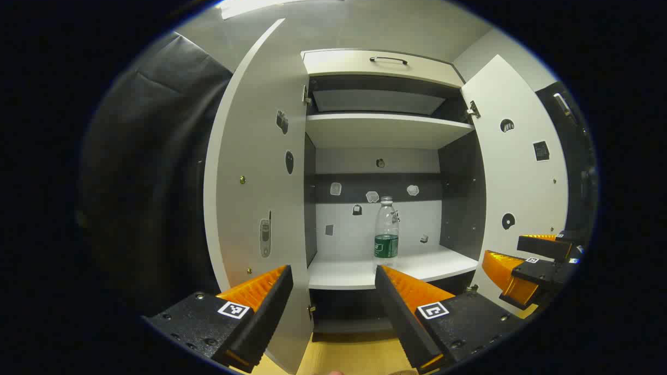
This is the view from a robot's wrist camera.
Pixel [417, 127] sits 42.3 centimeters from the camera.
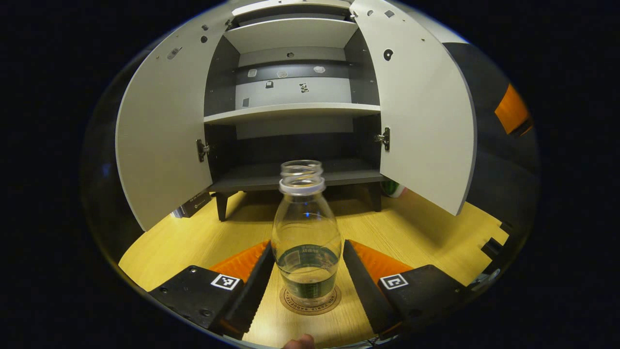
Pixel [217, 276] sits 6.5 centimeters from the camera.
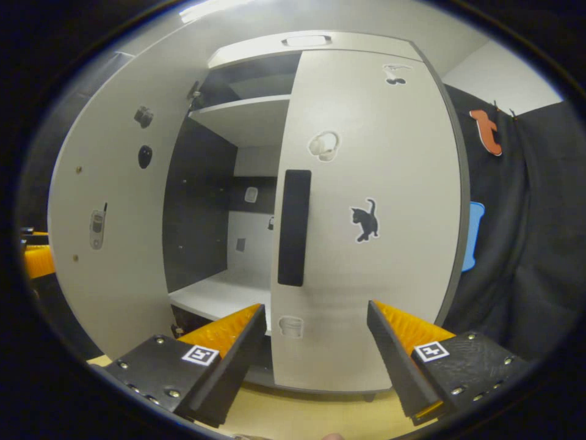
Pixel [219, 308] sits 30.9 centimeters from the camera.
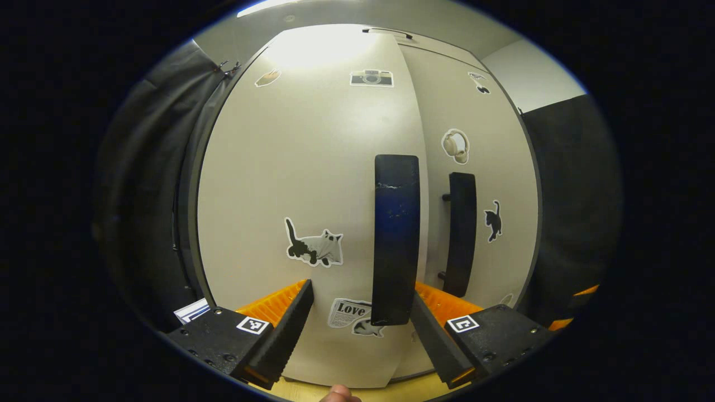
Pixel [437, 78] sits 17.9 centimeters from the camera.
